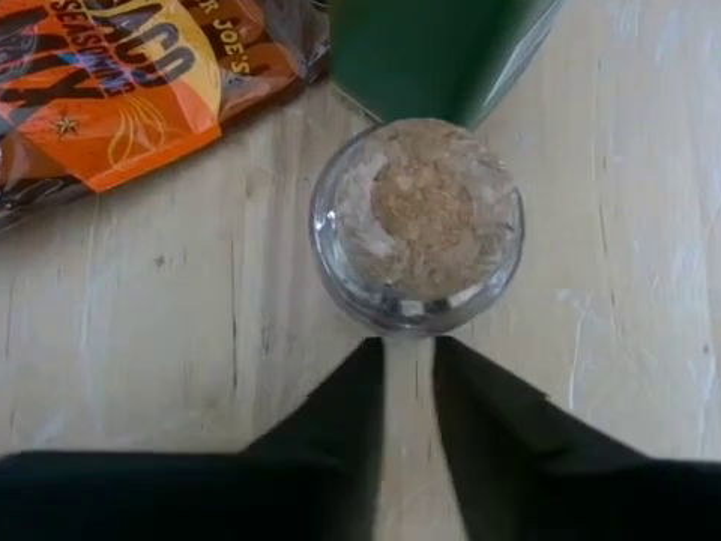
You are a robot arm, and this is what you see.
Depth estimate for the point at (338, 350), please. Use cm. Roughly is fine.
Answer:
13 centimetres.
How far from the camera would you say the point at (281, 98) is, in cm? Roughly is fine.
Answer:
14 centimetres.
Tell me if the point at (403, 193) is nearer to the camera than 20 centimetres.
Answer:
Yep.
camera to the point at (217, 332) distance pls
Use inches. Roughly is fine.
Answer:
5 inches.
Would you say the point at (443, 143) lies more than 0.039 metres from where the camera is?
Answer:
Yep.
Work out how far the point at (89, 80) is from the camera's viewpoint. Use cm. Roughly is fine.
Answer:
13 centimetres.
